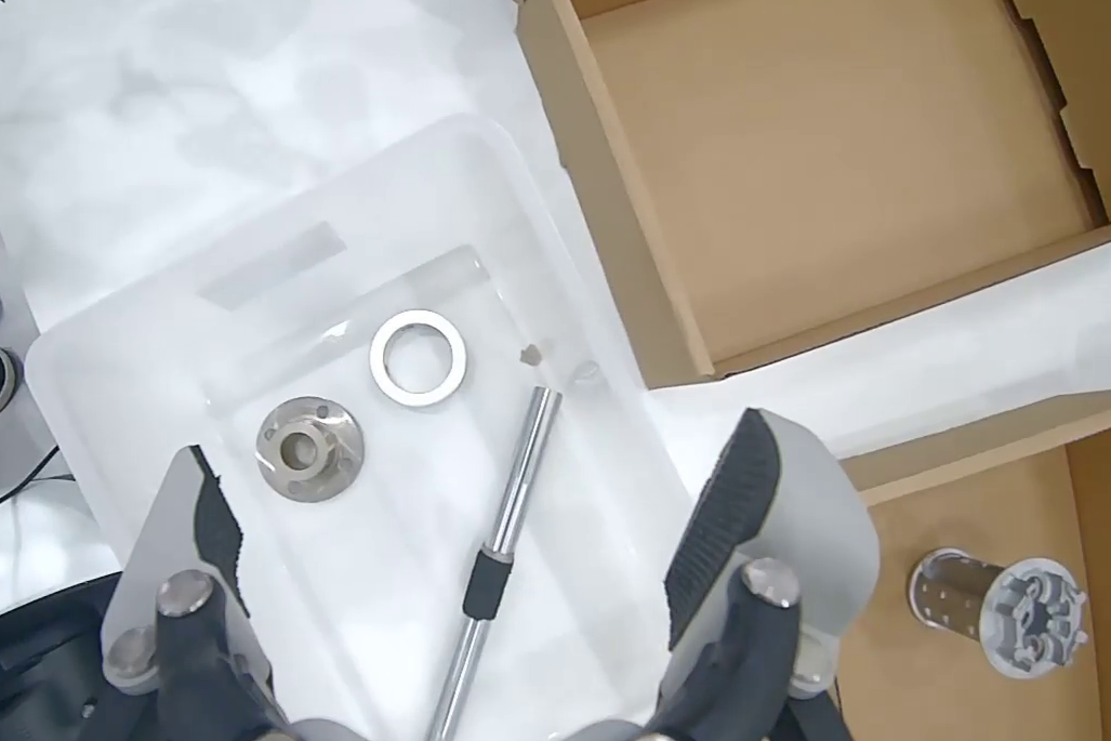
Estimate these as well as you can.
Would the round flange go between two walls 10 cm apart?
yep
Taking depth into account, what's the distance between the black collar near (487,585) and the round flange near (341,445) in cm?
I get 10.4 cm.
